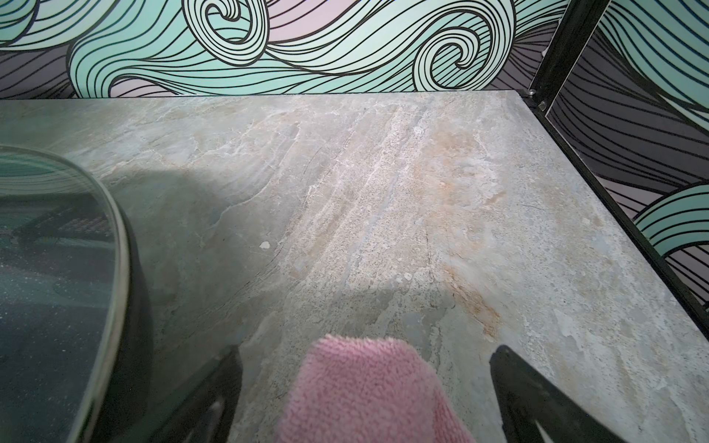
- Locate the desk and estimate the distance from the camera (cm).
- [383, 191], 25.2 cm
